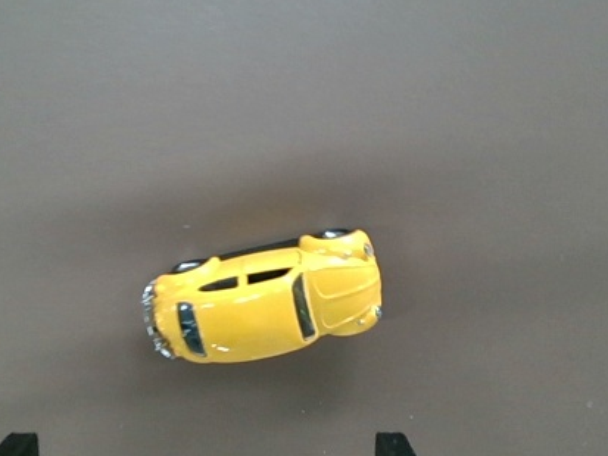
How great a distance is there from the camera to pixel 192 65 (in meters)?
0.24

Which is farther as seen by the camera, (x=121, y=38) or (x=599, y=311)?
(x=599, y=311)

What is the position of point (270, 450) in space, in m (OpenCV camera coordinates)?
(-0.018, 0.117, 0.298)

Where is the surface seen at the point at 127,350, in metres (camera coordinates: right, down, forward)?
(-0.088, 0.061, 0.277)

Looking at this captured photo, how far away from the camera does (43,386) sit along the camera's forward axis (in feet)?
0.91

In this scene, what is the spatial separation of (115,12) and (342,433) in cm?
23.1

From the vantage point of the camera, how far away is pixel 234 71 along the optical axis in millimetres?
246

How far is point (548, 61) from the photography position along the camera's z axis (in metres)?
0.26

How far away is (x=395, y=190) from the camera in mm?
267

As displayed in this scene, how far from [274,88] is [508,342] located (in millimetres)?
168

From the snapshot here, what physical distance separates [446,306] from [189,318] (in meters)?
0.12

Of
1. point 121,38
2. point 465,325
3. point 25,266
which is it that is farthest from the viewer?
point 465,325

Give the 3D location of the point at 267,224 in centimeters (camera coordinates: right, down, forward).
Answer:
(-1.8, -0.2, 26.6)

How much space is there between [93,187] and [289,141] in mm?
92

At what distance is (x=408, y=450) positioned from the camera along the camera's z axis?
0.14 m

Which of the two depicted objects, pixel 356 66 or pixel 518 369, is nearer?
pixel 356 66

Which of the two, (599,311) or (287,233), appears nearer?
(287,233)

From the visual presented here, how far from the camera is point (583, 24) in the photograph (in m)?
0.25

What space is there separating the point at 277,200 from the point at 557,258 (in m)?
0.14

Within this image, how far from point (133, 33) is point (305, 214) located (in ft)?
0.36

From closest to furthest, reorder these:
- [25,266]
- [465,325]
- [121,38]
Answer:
[121,38]
[25,266]
[465,325]

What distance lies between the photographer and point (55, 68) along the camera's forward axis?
238mm

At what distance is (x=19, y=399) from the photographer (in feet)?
0.91
